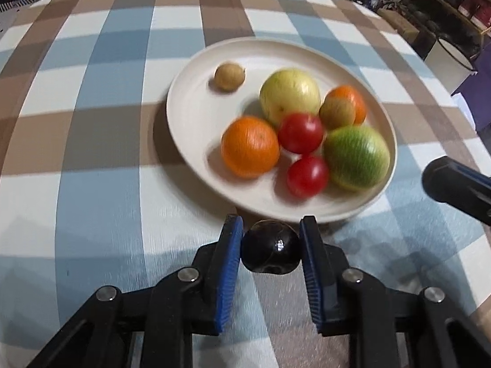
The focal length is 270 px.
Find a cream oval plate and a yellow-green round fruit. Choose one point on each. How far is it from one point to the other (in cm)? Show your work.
Cream oval plate: at (200, 111), depth ≈ 21.6 cm
Yellow-green round fruit: at (289, 90), depth ≈ 19.7 cm
Gap in the image plane ≈ 7.2 cm
Depth gap = 21.6 - 19.7 = 1.9 cm
Straight-line distance = √(gap in the image plane² + depth gap²) = √(7.2² + 1.9²) = 7.4 cm
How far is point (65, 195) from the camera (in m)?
0.151
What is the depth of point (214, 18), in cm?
32.4
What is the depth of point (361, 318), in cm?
6.0
